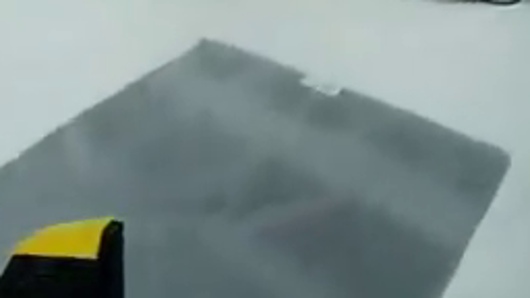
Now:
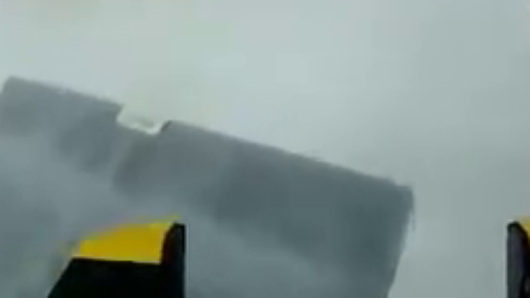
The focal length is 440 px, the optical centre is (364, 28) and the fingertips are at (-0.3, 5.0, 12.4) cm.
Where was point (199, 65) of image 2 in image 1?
[367, 54]
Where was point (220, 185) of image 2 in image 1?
[381, 134]
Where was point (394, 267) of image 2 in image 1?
[487, 205]
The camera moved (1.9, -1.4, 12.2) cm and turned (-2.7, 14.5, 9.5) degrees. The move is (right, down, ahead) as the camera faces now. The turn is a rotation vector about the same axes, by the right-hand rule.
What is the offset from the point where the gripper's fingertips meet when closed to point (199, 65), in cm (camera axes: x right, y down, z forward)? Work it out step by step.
Same point in image 1: (367, 54)
Lens distortion: too large to triangulate
Depth ≈ 31.9 cm
Right of the camera ≈ -12.5 cm
Down from the camera ≈ 2.8 cm
Offset = (right, down, depth) − fingertips = (-12.5, 2.8, 31.9) − (-0.3, 5.0, 12.4) = (-12.2, -2.2, 19.5) cm
If I closed now, would that point be between the fingertips? no
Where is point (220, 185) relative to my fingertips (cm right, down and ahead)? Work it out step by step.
Same point in image 1: (381, 134)
Lens distortion: too large to triangulate
Depth ≈ 22.5 cm
Right of the camera ≈ -8.0 cm
Down from the camera ≈ 8.7 cm
Offset = (right, down, depth) − fingertips = (-8.0, 8.7, 22.5) − (-0.3, 5.0, 12.4) = (-7.7, 3.7, 10.1) cm
If I closed now, would that point be between the fingertips? no
